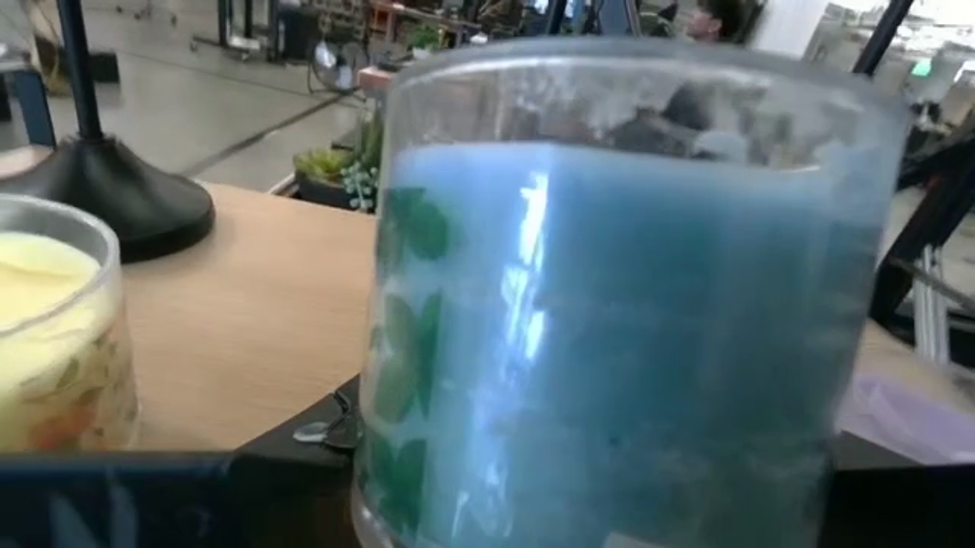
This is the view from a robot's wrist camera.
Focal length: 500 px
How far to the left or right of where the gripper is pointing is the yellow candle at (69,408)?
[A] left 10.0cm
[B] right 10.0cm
[A]
